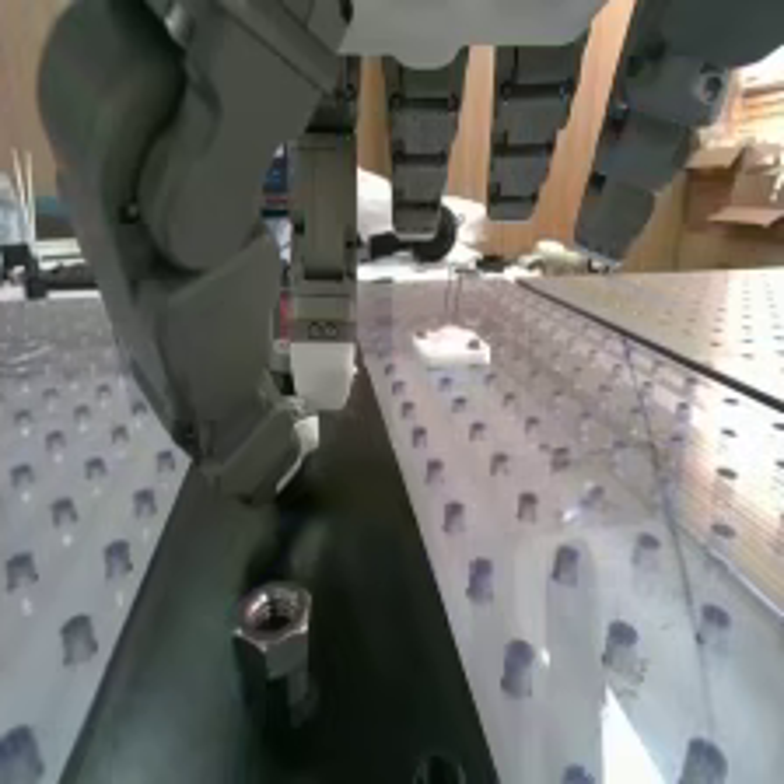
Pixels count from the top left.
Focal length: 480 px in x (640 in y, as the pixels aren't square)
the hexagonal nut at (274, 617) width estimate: 1.2 centimeters
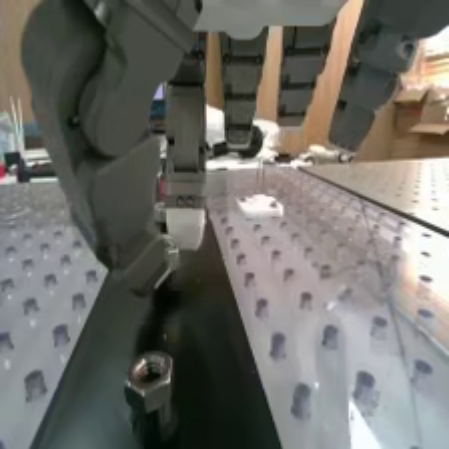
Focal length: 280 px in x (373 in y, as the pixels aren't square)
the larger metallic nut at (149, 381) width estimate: 1.2 centimeters
